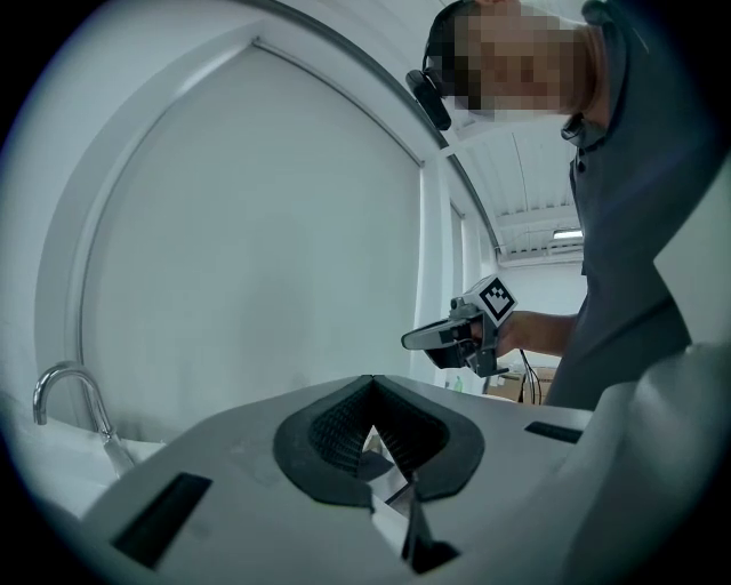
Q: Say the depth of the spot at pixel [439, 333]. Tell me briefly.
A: Measured from the camera, the spot at pixel [439, 333] is 9.2 inches away.
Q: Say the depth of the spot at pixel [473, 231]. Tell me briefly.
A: Measured from the camera, the spot at pixel [473, 231] is 74.4 inches away.
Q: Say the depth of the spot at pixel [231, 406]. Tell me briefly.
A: Measured from the camera, the spot at pixel [231, 406] is 16.2 inches away.
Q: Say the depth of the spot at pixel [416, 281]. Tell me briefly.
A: Measured from the camera, the spot at pixel [416, 281] is 45.4 inches away.
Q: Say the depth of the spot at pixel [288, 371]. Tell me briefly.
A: Measured from the camera, the spot at pixel [288, 371] is 22.1 inches away.
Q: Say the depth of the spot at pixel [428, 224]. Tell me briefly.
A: Measured from the camera, the spot at pixel [428, 224] is 46.3 inches away.
